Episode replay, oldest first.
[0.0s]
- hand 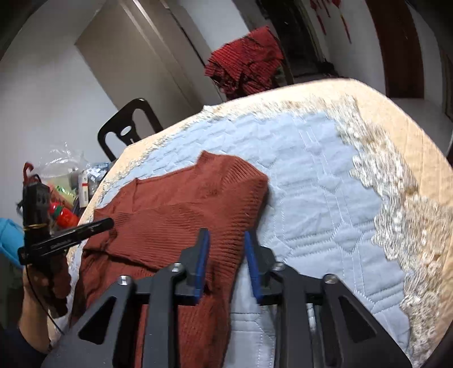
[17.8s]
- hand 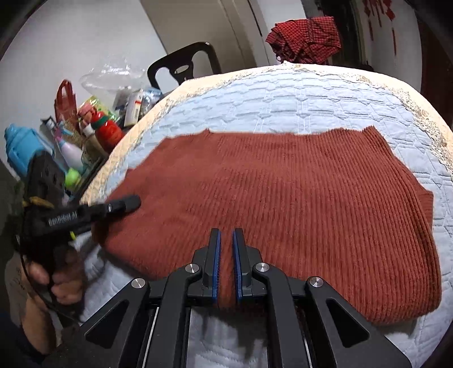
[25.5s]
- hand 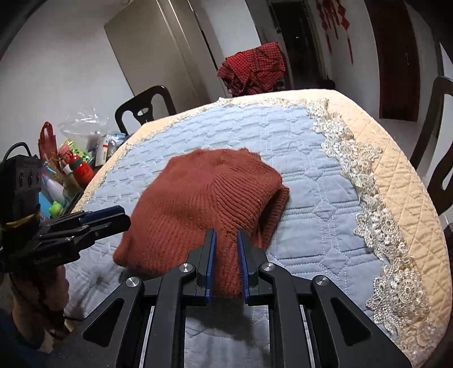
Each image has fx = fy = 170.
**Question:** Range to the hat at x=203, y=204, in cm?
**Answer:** 15.8

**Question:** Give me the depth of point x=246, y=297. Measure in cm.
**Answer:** 6.5

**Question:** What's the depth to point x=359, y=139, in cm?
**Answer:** 21.5

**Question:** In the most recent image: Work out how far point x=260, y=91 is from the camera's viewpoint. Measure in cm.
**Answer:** 94.2

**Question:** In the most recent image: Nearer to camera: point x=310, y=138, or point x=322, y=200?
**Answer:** point x=322, y=200

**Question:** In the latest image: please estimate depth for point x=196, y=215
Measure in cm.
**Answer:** 15.2

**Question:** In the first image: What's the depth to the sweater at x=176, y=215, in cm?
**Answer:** 18.2

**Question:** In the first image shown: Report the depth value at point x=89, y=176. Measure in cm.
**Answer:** 49.1

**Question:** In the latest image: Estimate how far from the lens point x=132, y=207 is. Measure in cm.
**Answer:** 25.9

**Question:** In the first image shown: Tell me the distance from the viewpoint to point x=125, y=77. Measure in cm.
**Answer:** 80.7

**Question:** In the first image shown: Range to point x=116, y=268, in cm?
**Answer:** 18.1

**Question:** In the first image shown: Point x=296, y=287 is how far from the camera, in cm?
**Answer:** 6.1

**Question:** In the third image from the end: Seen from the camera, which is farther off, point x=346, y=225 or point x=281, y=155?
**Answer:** point x=281, y=155

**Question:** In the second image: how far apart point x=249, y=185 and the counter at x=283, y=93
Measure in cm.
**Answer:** 22.7

